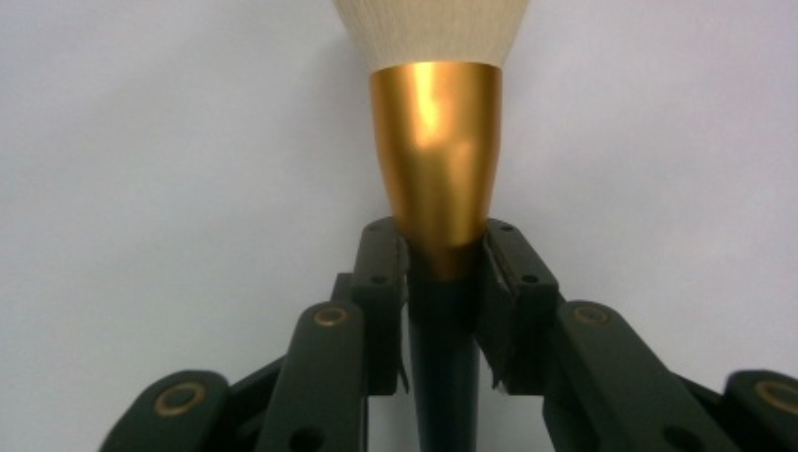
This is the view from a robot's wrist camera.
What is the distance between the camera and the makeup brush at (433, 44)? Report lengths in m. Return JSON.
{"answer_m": 0.068}
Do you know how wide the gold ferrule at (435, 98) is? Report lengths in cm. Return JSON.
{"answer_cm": 2.1}
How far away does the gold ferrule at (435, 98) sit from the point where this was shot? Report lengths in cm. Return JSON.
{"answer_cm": 7.1}
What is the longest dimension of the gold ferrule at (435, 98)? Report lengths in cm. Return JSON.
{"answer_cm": 4.0}
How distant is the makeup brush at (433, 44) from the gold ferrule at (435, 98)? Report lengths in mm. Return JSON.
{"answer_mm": 9}
